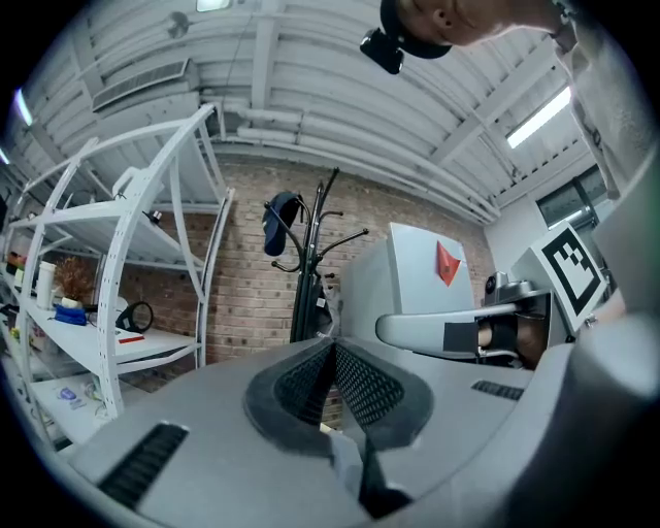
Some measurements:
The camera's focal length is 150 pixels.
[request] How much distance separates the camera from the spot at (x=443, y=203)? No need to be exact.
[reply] It's 1.88 m away.
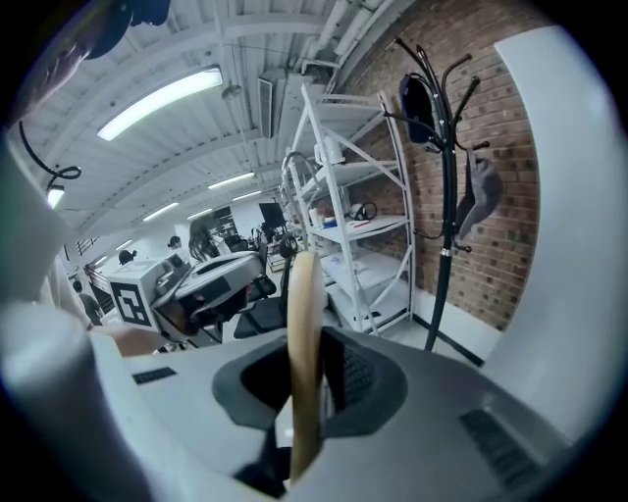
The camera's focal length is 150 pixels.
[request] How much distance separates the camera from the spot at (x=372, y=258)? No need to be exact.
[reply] It's 1.47 m away.
